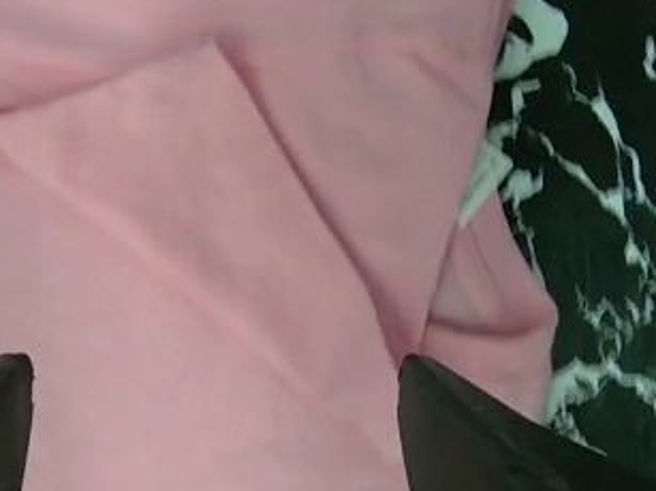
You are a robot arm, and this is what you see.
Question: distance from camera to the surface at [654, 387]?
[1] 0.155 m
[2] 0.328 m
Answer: [2] 0.328 m

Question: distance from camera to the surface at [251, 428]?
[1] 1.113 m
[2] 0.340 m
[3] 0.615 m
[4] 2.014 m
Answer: [2] 0.340 m

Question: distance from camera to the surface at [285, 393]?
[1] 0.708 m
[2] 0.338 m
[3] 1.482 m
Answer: [2] 0.338 m

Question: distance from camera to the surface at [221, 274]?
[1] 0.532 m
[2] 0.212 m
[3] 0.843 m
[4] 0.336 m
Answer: [4] 0.336 m

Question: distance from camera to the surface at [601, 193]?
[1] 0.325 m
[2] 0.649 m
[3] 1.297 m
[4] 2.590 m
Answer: [1] 0.325 m

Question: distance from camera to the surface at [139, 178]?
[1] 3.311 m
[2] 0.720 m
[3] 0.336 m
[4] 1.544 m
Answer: [3] 0.336 m

